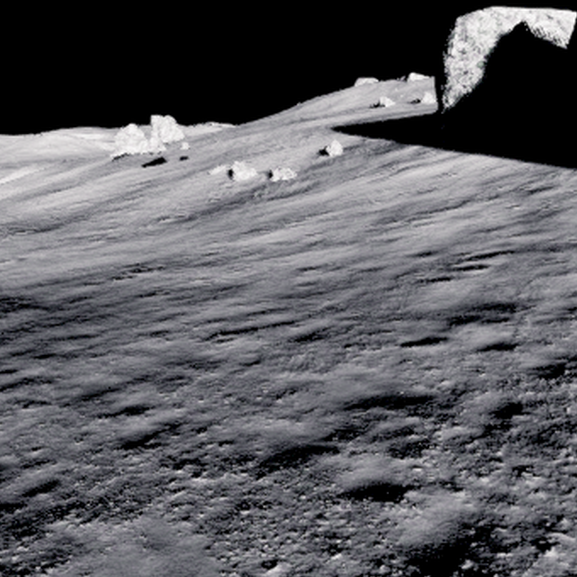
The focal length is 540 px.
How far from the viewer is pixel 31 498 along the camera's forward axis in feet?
21.2

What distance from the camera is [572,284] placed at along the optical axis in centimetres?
1173

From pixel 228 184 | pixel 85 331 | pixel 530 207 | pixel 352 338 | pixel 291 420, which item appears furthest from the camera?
pixel 228 184

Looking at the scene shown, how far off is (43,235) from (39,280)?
15.3 metres

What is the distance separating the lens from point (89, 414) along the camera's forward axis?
8498mm

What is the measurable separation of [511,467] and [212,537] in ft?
10.6

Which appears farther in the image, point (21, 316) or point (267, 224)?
point (267, 224)

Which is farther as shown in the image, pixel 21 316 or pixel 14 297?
pixel 14 297

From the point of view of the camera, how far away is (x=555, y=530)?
5451 mm

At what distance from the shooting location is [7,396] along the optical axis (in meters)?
9.58

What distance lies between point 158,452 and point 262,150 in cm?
4493

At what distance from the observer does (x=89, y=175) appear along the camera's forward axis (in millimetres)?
63562

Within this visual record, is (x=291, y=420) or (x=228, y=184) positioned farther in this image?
(x=228, y=184)

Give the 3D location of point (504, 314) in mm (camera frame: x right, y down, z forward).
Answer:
(3859, 395, 10612)

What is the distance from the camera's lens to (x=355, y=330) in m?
10.8

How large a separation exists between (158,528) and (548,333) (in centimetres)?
696

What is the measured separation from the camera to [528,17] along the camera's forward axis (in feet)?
89.3

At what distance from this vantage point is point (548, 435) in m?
6.89

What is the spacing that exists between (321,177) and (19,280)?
18435 millimetres

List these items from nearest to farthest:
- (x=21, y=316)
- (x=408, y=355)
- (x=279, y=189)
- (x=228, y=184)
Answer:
(x=408, y=355) < (x=21, y=316) < (x=279, y=189) < (x=228, y=184)

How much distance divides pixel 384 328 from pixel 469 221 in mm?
8714

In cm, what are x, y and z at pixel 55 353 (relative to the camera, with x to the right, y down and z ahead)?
(-518, 141, 1170)

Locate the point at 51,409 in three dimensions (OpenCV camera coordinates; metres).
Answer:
(-3.91, 1.96, 8.79)
